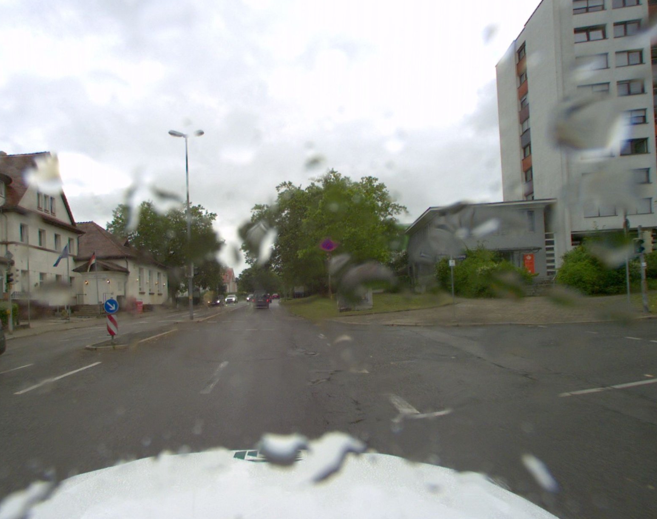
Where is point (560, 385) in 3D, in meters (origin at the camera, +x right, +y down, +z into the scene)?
(3.49, 1.95, 6.91)

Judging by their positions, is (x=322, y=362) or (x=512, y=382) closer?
(x=512, y=382)

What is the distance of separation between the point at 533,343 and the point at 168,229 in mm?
47258

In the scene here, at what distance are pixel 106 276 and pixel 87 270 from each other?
138 inches

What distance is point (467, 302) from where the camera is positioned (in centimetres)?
2769

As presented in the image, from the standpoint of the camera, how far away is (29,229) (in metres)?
28.6

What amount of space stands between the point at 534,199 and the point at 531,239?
11.7ft

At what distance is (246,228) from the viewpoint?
4406cm

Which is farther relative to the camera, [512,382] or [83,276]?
[83,276]

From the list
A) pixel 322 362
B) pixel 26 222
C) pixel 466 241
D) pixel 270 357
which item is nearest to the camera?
pixel 322 362

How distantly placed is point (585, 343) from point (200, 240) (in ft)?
152

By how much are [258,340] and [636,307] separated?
1569 centimetres

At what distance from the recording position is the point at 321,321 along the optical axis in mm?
21630

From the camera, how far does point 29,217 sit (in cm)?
2872

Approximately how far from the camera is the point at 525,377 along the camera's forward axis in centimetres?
761

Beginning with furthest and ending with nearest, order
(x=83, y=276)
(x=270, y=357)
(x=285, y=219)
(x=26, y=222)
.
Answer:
(x=285, y=219)
(x=83, y=276)
(x=26, y=222)
(x=270, y=357)

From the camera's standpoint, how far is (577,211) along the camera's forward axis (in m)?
41.6

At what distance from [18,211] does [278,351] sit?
27565mm

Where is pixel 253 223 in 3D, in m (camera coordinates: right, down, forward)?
(-8.02, -3.70, 42.73)

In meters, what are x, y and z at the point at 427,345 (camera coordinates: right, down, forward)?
(2.54, 2.30, 11.45)

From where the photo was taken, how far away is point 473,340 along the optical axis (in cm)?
1247

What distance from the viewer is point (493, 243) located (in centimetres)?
4273

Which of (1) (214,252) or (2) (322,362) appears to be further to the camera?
(1) (214,252)
